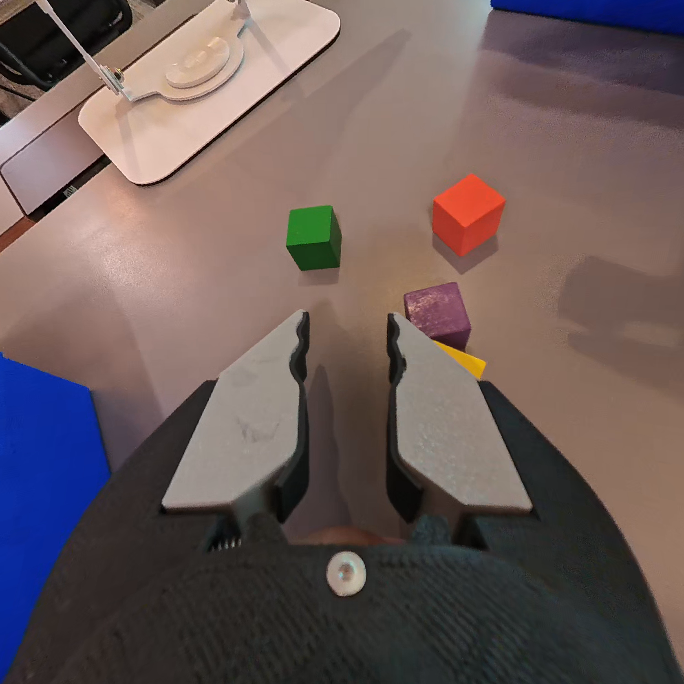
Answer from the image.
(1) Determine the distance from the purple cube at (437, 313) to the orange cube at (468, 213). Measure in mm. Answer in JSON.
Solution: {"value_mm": 56}
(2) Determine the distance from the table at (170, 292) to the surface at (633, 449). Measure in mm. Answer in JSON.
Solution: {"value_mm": 264}
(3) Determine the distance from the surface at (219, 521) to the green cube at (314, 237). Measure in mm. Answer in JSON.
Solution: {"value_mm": 148}
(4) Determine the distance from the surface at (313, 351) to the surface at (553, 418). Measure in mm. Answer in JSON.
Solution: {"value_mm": 121}
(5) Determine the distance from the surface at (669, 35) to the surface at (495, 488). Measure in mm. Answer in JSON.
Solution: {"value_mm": 312}
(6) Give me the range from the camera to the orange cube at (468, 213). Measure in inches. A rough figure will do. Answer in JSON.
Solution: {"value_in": 6}
